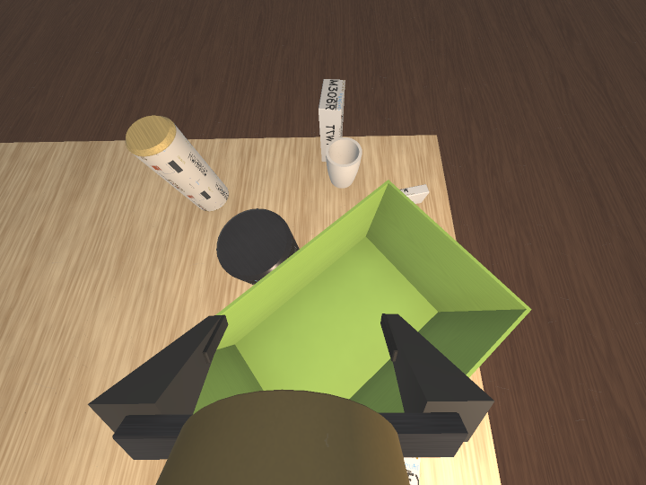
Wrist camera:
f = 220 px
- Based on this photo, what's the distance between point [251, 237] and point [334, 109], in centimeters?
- 19.1 cm.
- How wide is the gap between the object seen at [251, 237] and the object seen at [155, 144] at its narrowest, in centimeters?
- 9.6 cm.
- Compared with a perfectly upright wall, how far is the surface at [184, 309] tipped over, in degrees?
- 90 degrees.
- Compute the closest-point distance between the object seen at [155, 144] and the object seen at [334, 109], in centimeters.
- 16.0 cm.
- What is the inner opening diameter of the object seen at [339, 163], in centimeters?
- 4.2 cm.
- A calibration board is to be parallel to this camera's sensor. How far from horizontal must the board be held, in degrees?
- 18 degrees.
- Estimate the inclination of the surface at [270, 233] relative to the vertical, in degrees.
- 90 degrees.
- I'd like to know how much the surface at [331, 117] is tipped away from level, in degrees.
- 90 degrees.
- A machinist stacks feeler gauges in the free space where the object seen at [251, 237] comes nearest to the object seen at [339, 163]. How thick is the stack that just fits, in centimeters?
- 11.0 cm.
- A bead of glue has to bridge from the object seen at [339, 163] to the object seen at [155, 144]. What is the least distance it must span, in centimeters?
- 15.8 cm.
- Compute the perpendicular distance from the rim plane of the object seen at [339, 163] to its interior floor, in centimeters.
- 5.6 cm.
